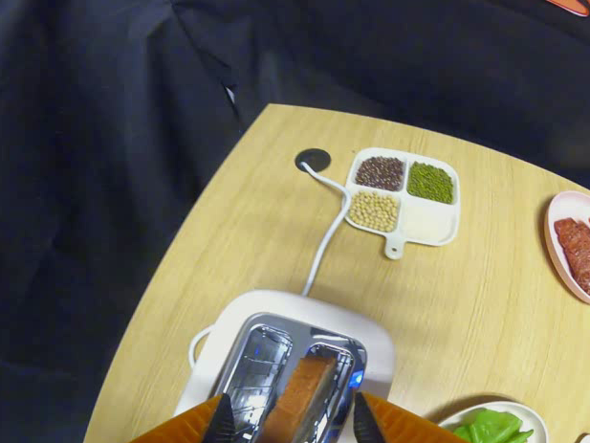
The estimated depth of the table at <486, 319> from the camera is 31.4 centimetres.
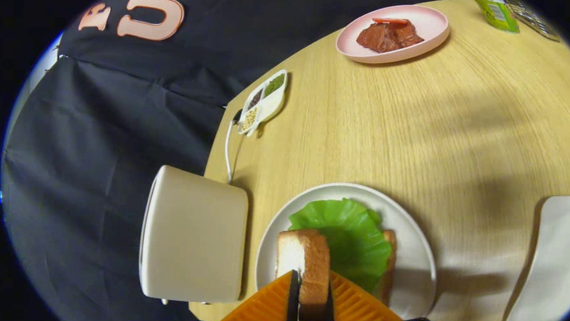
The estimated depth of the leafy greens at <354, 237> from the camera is 16.2 centimetres.
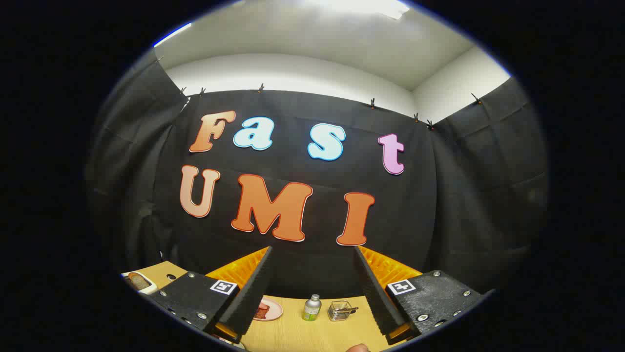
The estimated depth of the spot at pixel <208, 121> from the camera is 81.0 centimetres.
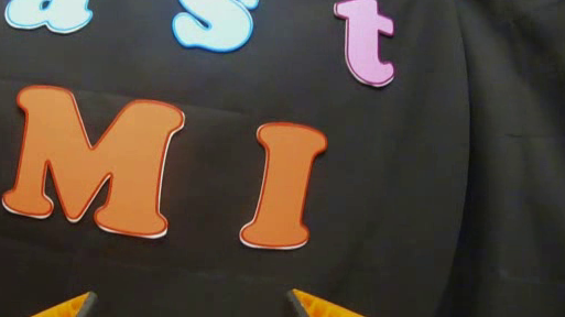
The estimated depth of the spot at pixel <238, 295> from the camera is 73.8 centimetres.
